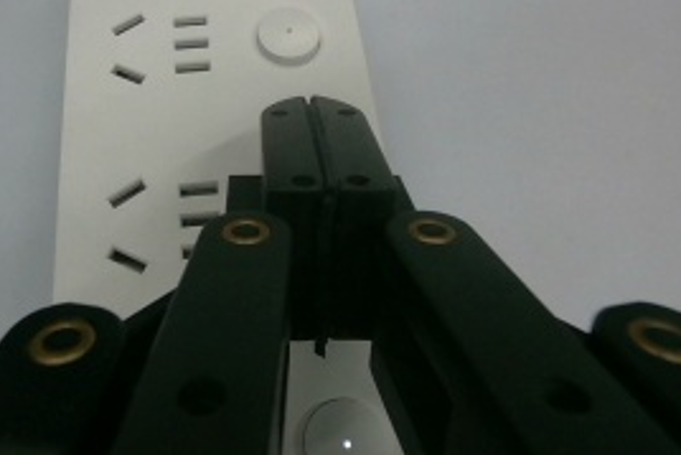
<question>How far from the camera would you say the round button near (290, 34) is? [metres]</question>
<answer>0.13 m</answer>
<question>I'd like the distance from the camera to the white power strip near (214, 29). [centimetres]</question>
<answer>13 cm</answer>
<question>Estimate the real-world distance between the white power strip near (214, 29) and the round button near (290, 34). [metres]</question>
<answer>0.02 m</answer>
